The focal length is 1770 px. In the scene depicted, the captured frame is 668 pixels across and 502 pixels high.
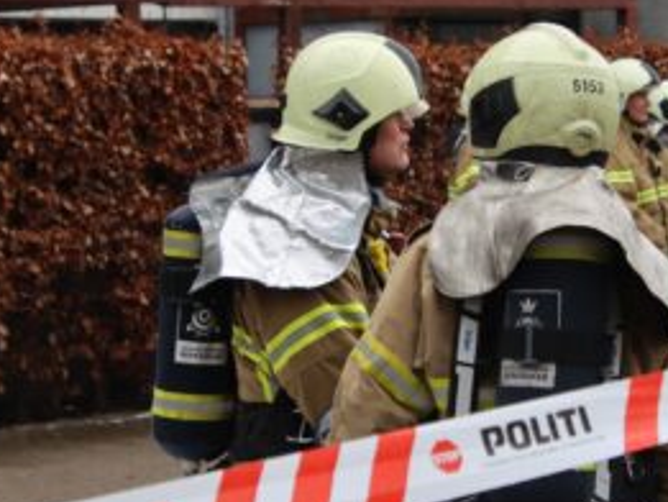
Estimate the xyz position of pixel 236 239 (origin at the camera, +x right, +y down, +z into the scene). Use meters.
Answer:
(-0.21, -0.03, 3.86)

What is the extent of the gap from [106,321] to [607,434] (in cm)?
735

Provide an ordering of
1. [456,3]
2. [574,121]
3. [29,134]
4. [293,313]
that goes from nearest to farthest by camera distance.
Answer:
[574,121] < [293,313] < [29,134] < [456,3]

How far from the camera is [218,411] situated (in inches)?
161

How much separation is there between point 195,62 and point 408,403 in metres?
7.35

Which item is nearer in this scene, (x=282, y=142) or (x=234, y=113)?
(x=282, y=142)

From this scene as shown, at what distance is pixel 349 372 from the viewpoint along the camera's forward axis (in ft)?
10.8

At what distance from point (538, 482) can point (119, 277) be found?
737 cm

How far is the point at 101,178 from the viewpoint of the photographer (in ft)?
32.9

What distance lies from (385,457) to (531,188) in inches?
21.3

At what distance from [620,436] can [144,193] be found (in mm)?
7244

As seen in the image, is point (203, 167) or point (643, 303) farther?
point (203, 167)

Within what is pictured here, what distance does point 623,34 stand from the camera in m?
13.1

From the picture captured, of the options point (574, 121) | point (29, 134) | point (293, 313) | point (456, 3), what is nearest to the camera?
point (574, 121)

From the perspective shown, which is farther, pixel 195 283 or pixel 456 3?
pixel 456 3

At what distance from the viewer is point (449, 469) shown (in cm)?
306

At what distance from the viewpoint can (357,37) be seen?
4121 millimetres

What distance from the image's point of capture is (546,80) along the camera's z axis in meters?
3.19

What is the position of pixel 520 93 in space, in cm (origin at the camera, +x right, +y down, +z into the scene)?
(34, -29, 319)

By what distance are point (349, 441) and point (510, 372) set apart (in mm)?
327

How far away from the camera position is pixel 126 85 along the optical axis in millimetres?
10078

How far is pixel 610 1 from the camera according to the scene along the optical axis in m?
13.5

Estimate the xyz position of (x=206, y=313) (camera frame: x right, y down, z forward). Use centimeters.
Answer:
(-28, 14, 400)
